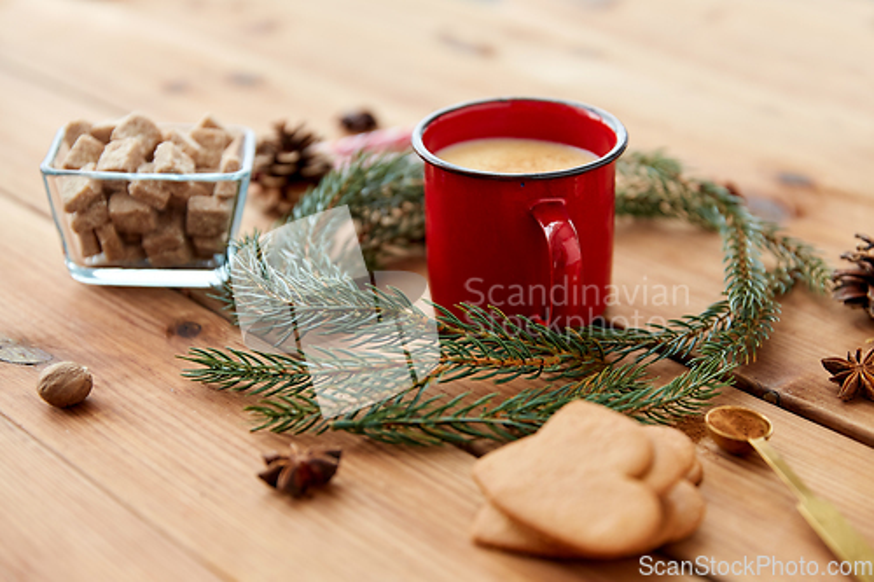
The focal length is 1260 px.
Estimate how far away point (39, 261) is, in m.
0.561
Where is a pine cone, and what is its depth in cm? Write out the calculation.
Pixel: (287, 166)
Endpoints: (273, 210), (301, 124)
Size in pixels = sqrt((301 - 273)^2 + (210 - 124)^2) = 90 px
True size: about 4.4 cm
Depth = focal length * true size / size in pixels = 1260 * 4.4 / 90 = 61.6 cm
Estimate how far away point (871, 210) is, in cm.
59.3
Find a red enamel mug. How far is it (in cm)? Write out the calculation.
Pixel: (521, 212)
Endpoints: (504, 98), (541, 320)
Size in pixels = sqrt((541 - 504)^2 + (320 - 98)^2) = 225 px
True size: about 8.7 cm
Depth = focal length * true size / size in pixels = 1260 * 8.7 / 225 = 48.7 cm
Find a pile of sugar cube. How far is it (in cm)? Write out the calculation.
Pixel: (149, 200)
Endpoints: (60, 187), (236, 194)
Size in pixels = sqrt((236 - 60)^2 + (194 - 187)^2) = 176 px
True size: about 7.3 cm
Depth = focal length * true size / size in pixels = 1260 * 7.3 / 176 = 52.3 cm
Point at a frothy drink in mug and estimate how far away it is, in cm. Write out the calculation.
Pixel: (514, 156)
Endpoints: (437, 154), (596, 158)
Size in pixels = sqrt((596 - 437)^2 + (158 - 154)^2) = 159 px
True size: about 6.6 cm
Depth = focal length * true size / size in pixels = 1260 * 6.6 / 159 = 52.3 cm
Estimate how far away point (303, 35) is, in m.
0.814
